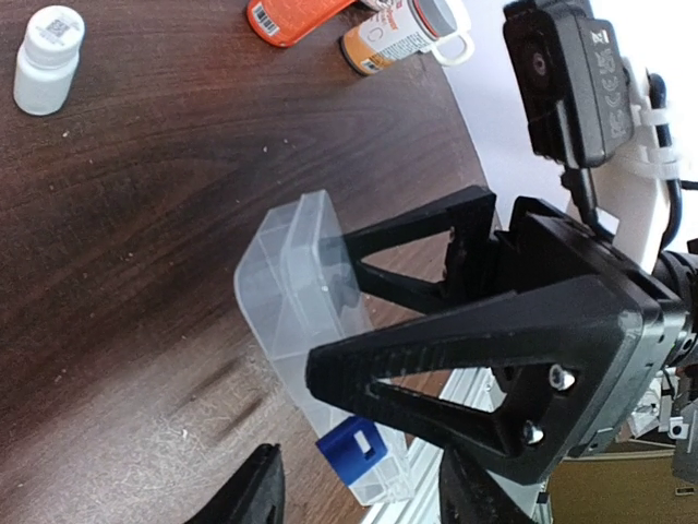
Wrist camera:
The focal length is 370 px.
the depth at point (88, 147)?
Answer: ~14.1 cm.
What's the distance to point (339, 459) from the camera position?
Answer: ~10.3 cm.
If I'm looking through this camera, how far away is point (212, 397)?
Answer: ~17.7 cm.
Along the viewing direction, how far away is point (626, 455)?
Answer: ~216.2 cm.
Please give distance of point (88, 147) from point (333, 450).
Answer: ~17.5 cm.
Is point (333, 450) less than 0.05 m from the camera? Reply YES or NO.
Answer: NO.
